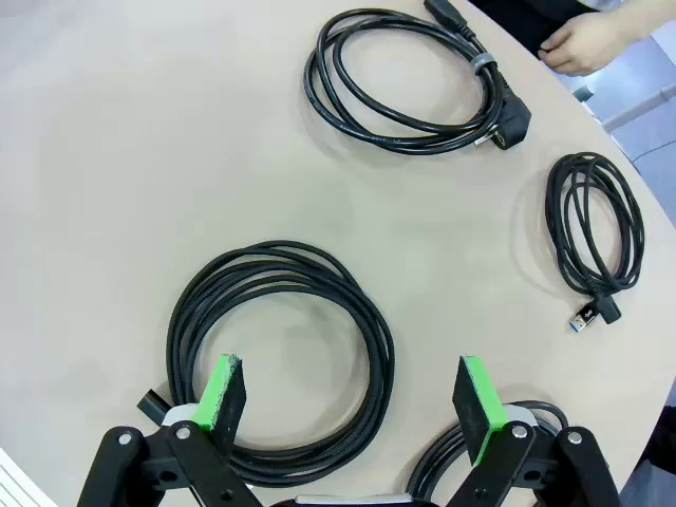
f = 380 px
The spot at pixel x=119, y=188 sits 239 millimetres from the camera.
The camera sees the large coil at x=281, y=360 at a depth of 246 millimetres.
The actual distance between the plugged coil at x=408, y=79 and the large coil at x=281, y=360 is close to 239 millimetres.
The Euclidean distance from the spot at pixel x=373, y=365 to the spot at pixel x=638, y=230 measures 298 millimetres.
